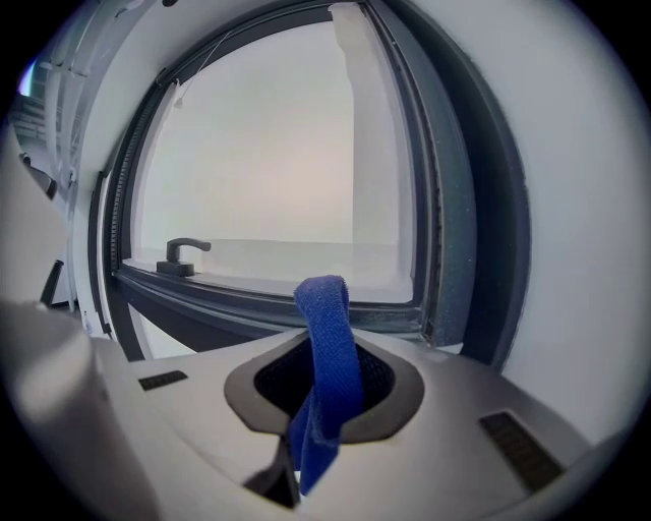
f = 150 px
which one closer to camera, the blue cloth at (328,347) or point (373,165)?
blue cloth at (328,347)

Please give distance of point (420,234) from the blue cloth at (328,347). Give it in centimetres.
11.8

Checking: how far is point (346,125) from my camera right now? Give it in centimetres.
16.8

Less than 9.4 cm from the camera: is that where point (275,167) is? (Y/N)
N

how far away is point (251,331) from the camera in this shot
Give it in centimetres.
12.6

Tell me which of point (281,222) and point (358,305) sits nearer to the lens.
point (358,305)

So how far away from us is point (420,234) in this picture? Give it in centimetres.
12.4

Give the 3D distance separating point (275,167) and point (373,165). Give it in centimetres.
13.2

